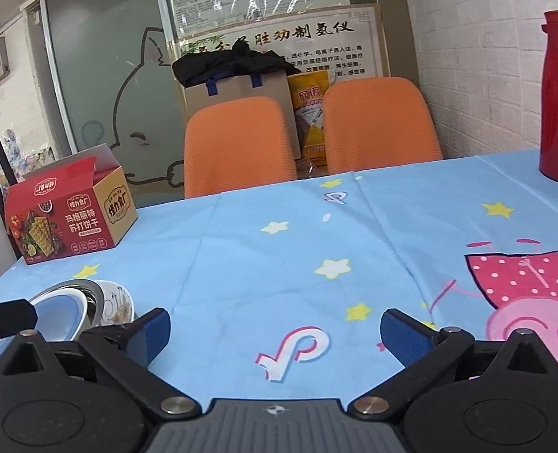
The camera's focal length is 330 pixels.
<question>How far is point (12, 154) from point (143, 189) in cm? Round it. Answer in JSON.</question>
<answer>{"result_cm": 104}</answer>
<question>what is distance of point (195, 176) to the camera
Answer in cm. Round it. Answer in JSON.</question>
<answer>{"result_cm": 104}</answer>
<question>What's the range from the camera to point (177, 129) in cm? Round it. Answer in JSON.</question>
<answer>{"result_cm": 152}</answer>
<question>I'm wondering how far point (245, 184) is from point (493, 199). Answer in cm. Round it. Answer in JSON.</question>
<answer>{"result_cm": 74}</answer>
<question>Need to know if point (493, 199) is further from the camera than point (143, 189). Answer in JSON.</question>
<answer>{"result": false}</answer>
